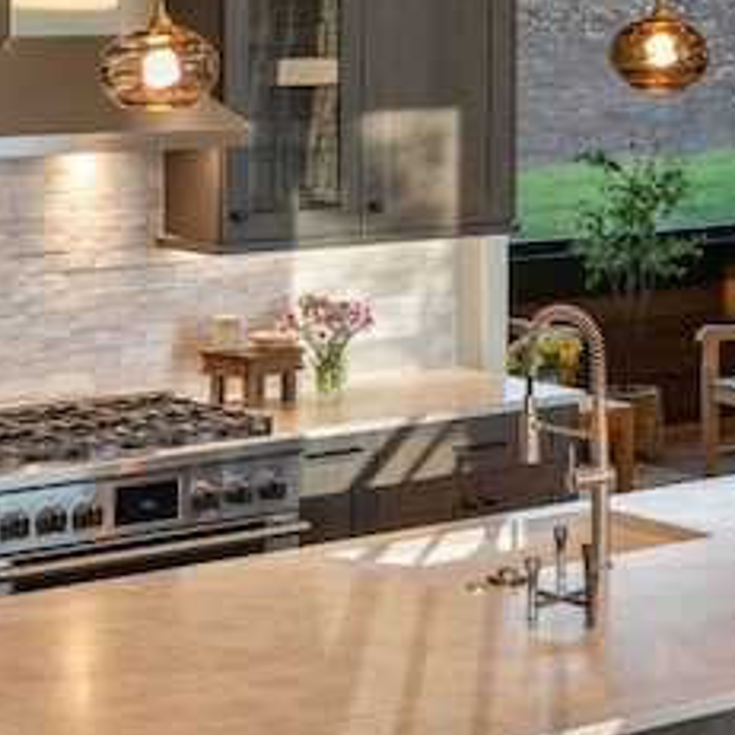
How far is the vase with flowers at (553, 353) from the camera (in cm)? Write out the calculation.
Opposite edges: (507, 351), (584, 351)
Real size ≈ 29.5 cm
Apparent size = 584 - 507 = 77 px
Focal length ≈ 2740 px
Depth = focal length · real size / apparent size = 2740 · 29.5 / 77 = 1049.7 cm
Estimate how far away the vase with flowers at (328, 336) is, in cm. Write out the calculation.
Opposite edges: (326, 295), (326, 393)
Real size ≈ 27.8 cm
Apparent size = 393 - 295 = 98 px
Depth = focal length · real size / apparent size = 2740 · 27.8 / 98 = 777.3 cm
